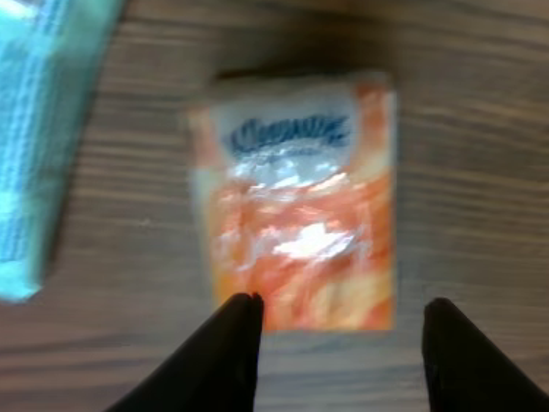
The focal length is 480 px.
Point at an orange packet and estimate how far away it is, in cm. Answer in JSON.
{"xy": [293, 178], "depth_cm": 11.9}
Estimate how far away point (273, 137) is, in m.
0.116
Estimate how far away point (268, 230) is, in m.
0.125
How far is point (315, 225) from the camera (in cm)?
12.4
